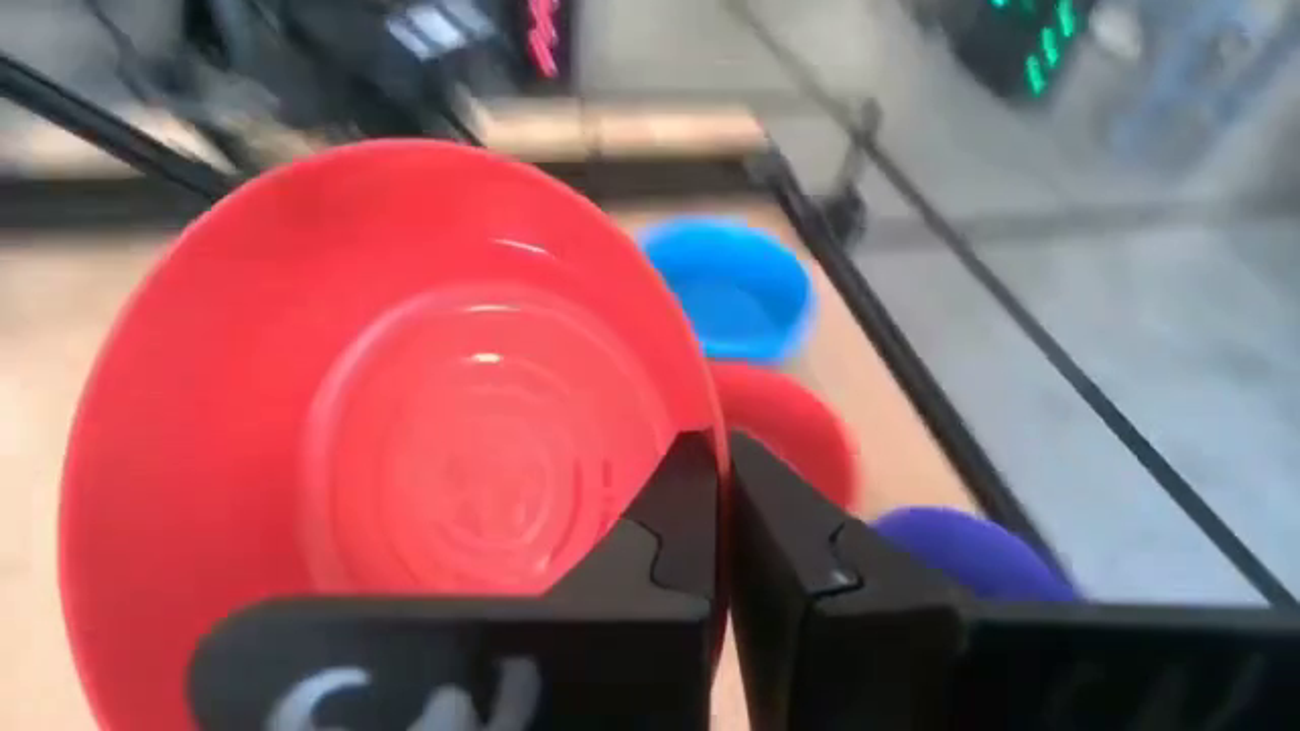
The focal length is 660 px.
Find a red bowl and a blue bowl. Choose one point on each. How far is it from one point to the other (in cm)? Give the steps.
Red bowl: at (399, 384), depth ~ 15.2 cm
Blue bowl: at (734, 273), depth ~ 60.2 cm
Gap in the image plane ~ 15.9 cm
Depth gap = 60.2 - 15.2 = 45.0 cm
Straight-line distance = sqrt(gap in the image plane**2 + depth gap**2) = sqrt(15.9**2 + 45.0**2) = 47.7 cm
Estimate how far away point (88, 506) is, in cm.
12.2
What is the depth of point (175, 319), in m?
0.132
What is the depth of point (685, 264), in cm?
60.0
